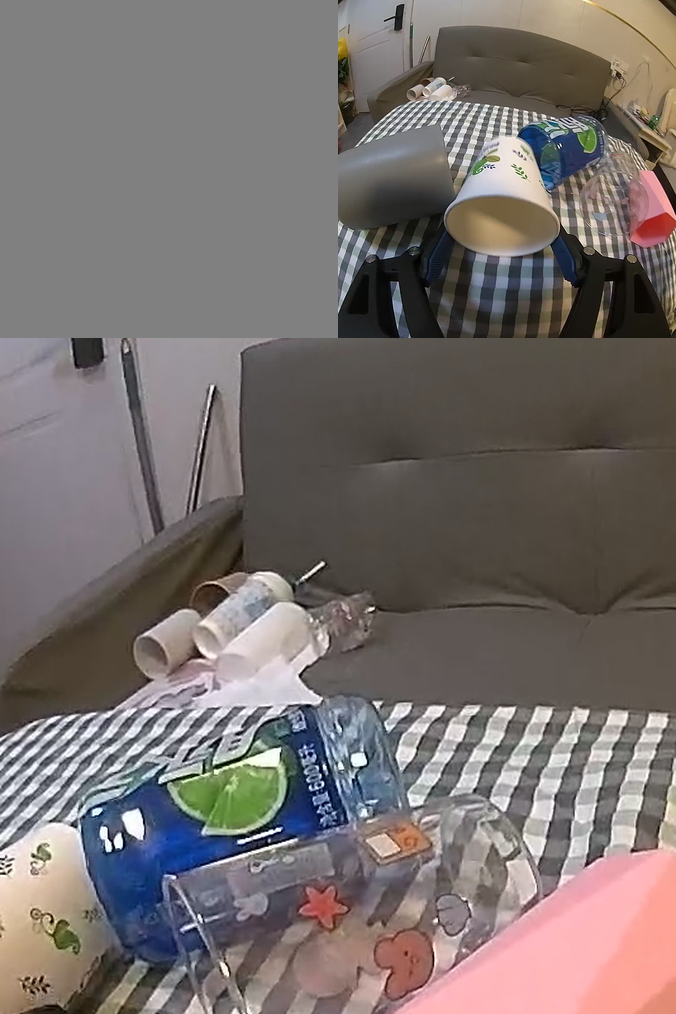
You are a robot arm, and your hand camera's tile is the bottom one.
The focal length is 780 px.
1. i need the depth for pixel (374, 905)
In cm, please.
19.2 cm
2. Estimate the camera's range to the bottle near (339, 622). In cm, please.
106.7 cm
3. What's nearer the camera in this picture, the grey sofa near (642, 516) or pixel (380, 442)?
The grey sofa near (642, 516)
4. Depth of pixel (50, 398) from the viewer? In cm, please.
156.4 cm
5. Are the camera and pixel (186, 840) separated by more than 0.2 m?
Yep
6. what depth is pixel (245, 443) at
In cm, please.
127.6 cm
